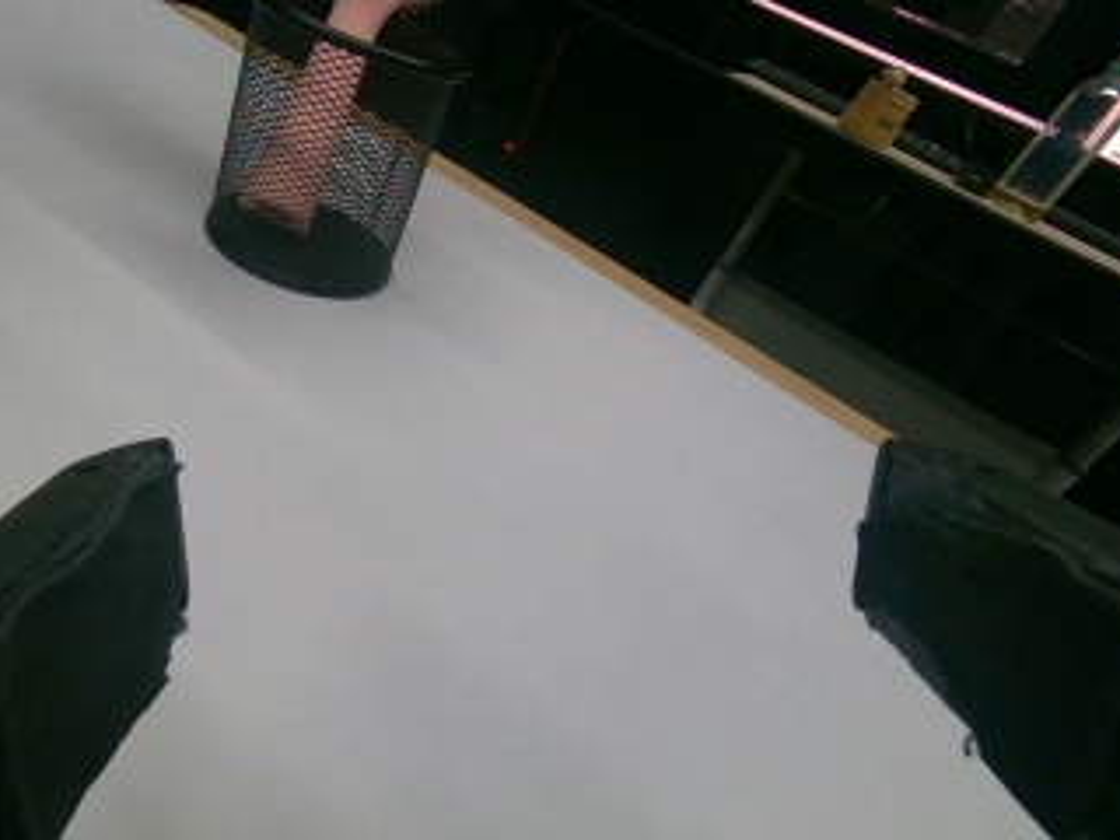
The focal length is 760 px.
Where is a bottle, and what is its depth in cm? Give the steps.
Location: (1093, 110)
Edge pixels: (1059, 105), (1102, 141)
Size in the image = √((1102 − 1059)² + (141 − 105)²) = 56 px
True size ≈ 7.5 cm
Distance = focal length × true size / size in the image = 760 × 7.5 / 56 = 101.8 cm
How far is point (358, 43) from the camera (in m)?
0.256
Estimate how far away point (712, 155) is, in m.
1.591
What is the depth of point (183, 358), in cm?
24.9
